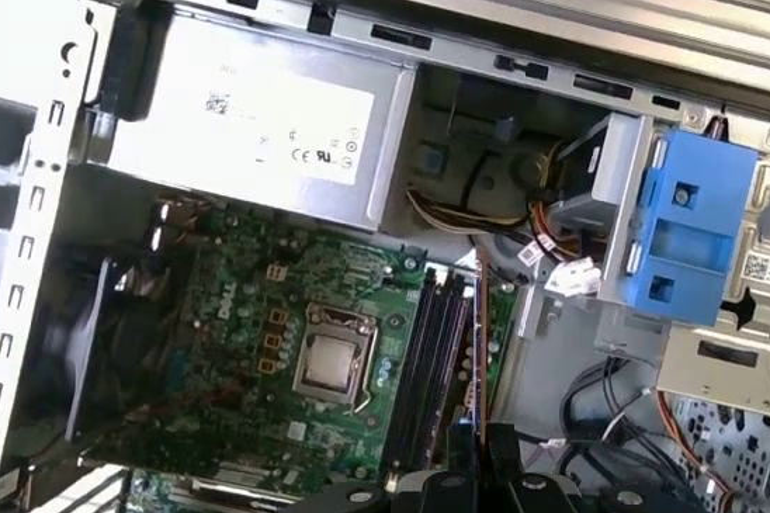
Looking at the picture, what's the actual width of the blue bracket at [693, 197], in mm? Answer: About 44 mm.
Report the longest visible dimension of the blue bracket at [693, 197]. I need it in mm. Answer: About 81 mm.
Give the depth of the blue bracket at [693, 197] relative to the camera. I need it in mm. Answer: About 248 mm.
